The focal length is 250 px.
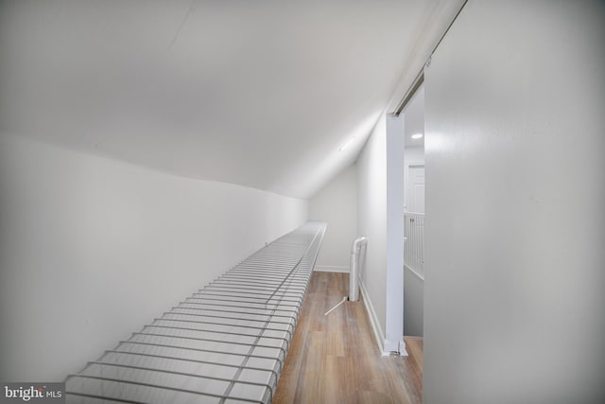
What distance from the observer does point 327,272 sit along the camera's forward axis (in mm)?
5082

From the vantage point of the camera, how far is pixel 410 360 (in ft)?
7.08

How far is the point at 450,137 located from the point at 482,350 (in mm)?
702

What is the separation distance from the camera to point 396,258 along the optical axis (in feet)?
7.26

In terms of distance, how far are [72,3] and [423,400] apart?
5.67 feet

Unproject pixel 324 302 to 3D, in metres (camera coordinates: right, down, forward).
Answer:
(0.31, 1.41, 3.53)

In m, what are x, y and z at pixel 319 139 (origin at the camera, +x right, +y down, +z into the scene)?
(0.11, -0.40, 1.63)

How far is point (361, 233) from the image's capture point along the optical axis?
420 cm

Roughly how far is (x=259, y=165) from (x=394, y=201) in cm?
139

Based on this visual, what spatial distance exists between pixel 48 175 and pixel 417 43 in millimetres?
1330

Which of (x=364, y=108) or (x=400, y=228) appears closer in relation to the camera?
(x=364, y=108)

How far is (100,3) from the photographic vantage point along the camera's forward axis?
34 cm

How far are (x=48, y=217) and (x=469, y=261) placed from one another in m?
1.06

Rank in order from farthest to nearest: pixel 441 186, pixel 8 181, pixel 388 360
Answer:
pixel 388 360, pixel 441 186, pixel 8 181

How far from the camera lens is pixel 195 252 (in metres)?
0.96

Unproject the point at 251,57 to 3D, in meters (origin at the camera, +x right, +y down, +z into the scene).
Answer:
(-0.12, -0.35, 0.61)

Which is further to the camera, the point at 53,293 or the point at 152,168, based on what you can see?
the point at 152,168

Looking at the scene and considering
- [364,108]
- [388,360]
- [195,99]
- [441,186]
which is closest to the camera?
[195,99]

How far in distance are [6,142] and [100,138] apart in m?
0.14

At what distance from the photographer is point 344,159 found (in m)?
3.64

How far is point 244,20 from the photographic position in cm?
52

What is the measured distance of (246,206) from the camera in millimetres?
1537
